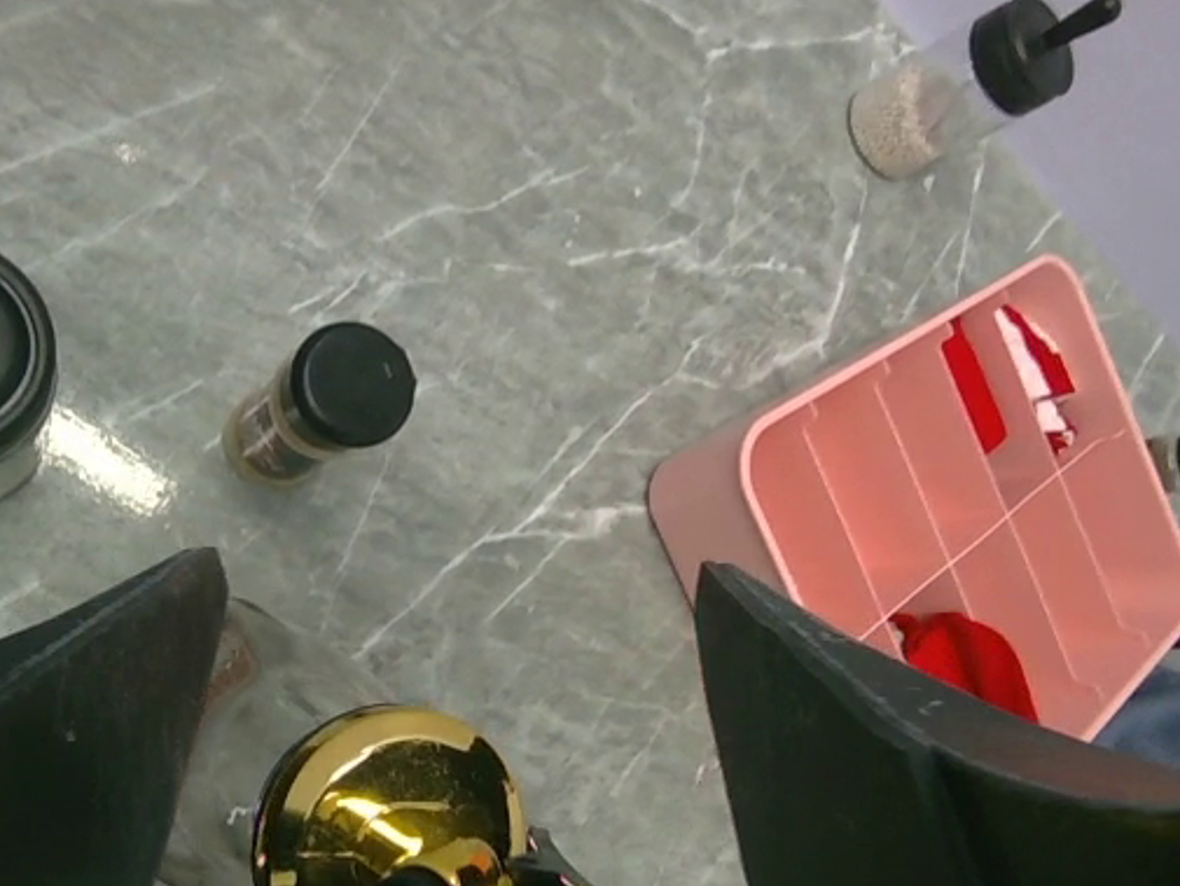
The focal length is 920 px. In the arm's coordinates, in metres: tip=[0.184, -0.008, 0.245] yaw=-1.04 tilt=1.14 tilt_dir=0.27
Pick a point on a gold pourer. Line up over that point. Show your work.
Gold pourer: at (407, 873)
Spot straight below the gripper: (177, 613)
Offset right in the image ≈ -0.029 m (measured in the arm's xy plane; from this camera angle, the point appears right of the landing spot)
Offset up in the image ≈ -0.033 m
Image right, in the arm's axes = (cos(yaw), sin(yaw)) = (cos(-1.04), sin(-1.04)) = (0.506, -0.862)
Image up, in the arm's axes = (-sin(yaw), cos(yaw)) = (0.862, 0.506)
Move = offset right * image right + offset up * image up = -0.029 * (0.506, -0.862) + (-0.033) * (0.862, 0.506) = (-0.043, 0.008) m
Goal = tip + move = (0.184, -0.008) + (-0.043, 0.008) = (0.141, 0.000) m
Distance to move = sqrt((-0.043)^2 + 0.008^2) = 0.044 m
Lined up before the move (within 0.02 m)? 0.044 >= 0.02, so no
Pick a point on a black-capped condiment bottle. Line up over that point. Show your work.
Black-capped condiment bottle: at (339, 398)
Spot straight below the gripper: (177, 613)
Offset right in the image ≈ 0.024 m
Offset up in the image ≈ 0.065 m
Image right, in the arm's axes = (cos(yaw), sin(yaw)) = (cos(-1.04), sin(-1.04)) = (0.506, -0.862)
Image up, in the arm's axes = (-sin(yaw), cos(yaw)) = (0.862, 0.506)
Move = offset right * image right + offset up * image up = 0.024 * (0.506, -0.862) + 0.065 * (0.862, 0.506) = (0.068, 0.012) m
Goal = tip + move = (0.184, -0.008) + (0.068, 0.012) = (0.252, 0.004) m
Distance to move = sqrt(0.068^2 + 0.012^2) = 0.069 m
Lined up before the move (within 0.02 m)? 0.069 >= 0.02, so no
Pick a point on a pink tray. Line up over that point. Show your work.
Pink tray: at (858, 496)
Spot straight below the gripper: (177, 613)
Offset right in the image ≈ 0.343 m
Offset up in the image ≈ 0.070 m
Image right, in the arm's axes = (cos(yaw), sin(yaw)) = (cos(-1.04), sin(-1.04)) = (0.506, -0.862)
Image up, in the arm's axes = (-sin(yaw), cos(yaw)) = (0.862, 0.506)
Move = offset right * image right + offset up * image up = 0.343 * (0.506, -0.862) + 0.070 * (0.862, 0.506) = (0.234, -0.260) m
Goal = tip + move = (0.184, -0.008) + (0.234, -0.260) = (0.418, -0.268) m
Distance to move = sqrt(0.234^2 + (-0.260)^2) = 0.350 m
Lined up before the move (within 0.02 m)? 0.350 >= 0.02, so no
